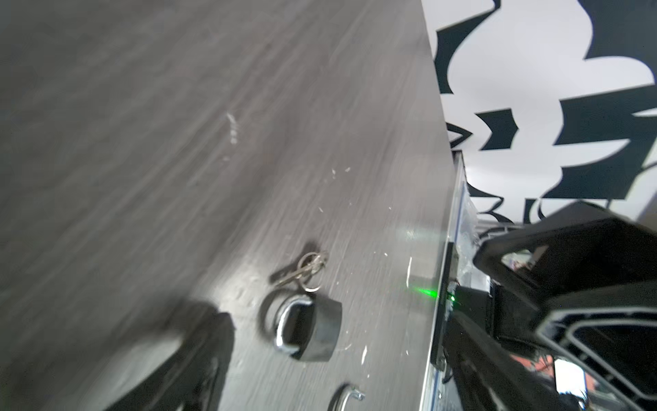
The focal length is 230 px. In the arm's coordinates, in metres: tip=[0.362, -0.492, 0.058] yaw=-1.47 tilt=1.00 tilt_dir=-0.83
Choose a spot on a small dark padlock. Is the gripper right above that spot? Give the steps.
Small dark padlock: pixel (311, 341)
Going straight down, the gripper lands at: (275, 305)
Gap right in the picture ≈ 0.016 m
Gap up in the picture ≈ -0.021 m
Picture right, in the arm's axes = (cos(yaw), sin(yaw)) = (cos(-1.47), sin(-1.47)) = (0.101, -0.995)
Picture up, in the arm's axes = (-sin(yaw), cos(yaw)) = (0.995, 0.101)
Move = gap right × picture right + gap up × picture up = 0.016 × (0.101, -0.995) + (-0.021) × (0.995, 0.101) = (-0.019, -0.018) m
Goal = tip + move = (0.362, -0.492) + (-0.019, -0.018) = (0.343, -0.510) m
Distance to move = √((-0.019)² + (-0.018)²) = 0.026 m
Lined up (within 0.02 m)? 0.026 ≥ 0.02, so no
